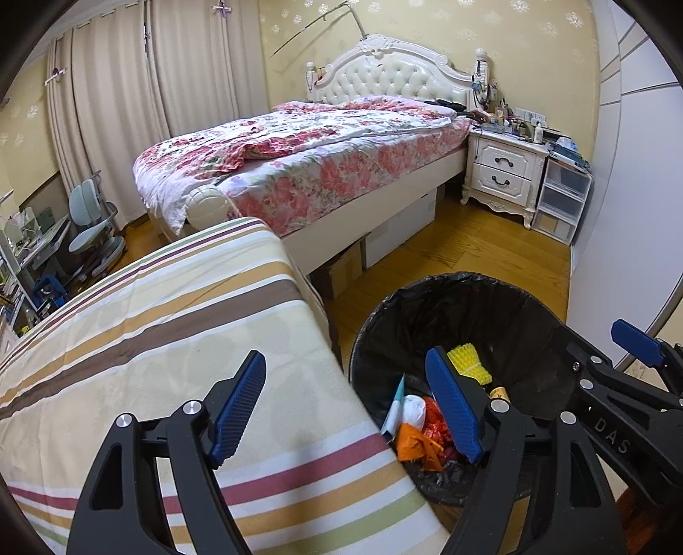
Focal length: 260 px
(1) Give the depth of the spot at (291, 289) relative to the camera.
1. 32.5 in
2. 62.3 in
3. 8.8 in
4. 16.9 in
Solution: 3. 8.8 in
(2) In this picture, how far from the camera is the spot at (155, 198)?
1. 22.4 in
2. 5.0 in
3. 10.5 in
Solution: 1. 22.4 in
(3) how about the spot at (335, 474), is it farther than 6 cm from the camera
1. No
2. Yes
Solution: 2. Yes
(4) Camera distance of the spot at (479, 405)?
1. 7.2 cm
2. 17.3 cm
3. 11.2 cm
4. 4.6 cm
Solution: 1. 7.2 cm
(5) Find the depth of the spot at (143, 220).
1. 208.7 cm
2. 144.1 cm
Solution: 1. 208.7 cm
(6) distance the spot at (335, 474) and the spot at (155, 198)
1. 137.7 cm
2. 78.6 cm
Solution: 2. 78.6 cm
